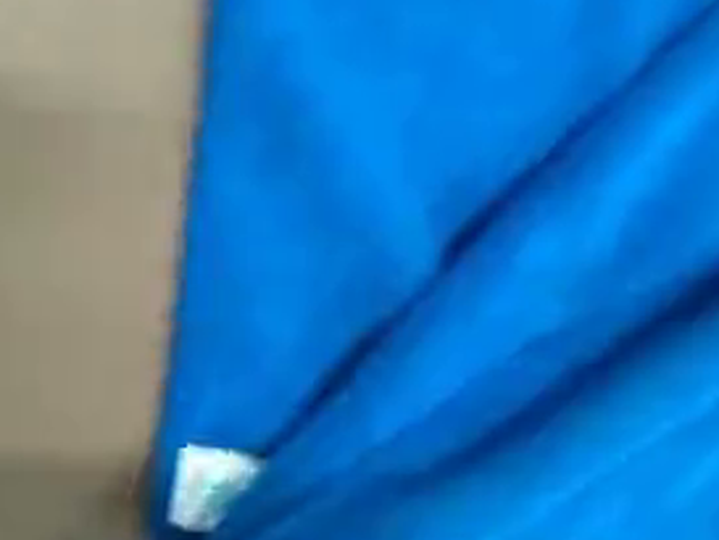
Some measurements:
Quick check: the small white tag at column 212, row 486 wider than 43 millimeters? Yes or no?
no
Camera distance of the small white tag at column 212, row 486?
267 millimeters
